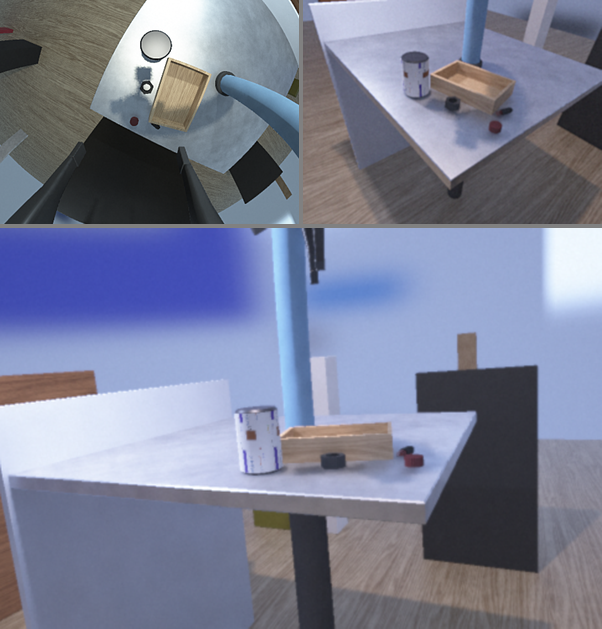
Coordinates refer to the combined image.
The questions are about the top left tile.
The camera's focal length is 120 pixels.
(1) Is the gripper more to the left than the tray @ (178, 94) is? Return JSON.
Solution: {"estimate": true}
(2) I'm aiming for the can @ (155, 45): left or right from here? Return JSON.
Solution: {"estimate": "right"}
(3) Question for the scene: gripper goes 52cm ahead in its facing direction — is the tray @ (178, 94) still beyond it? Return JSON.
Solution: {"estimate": false}
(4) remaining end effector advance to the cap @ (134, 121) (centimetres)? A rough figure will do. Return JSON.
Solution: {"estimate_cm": 29}
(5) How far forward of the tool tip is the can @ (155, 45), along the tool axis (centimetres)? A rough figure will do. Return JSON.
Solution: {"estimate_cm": 20}
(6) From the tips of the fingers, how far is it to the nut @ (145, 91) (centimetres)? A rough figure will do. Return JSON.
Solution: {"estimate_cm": 30}
